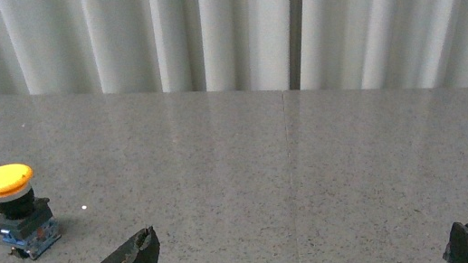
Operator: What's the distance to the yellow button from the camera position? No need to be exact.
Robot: ~28 cm
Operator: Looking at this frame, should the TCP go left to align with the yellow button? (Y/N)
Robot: Y
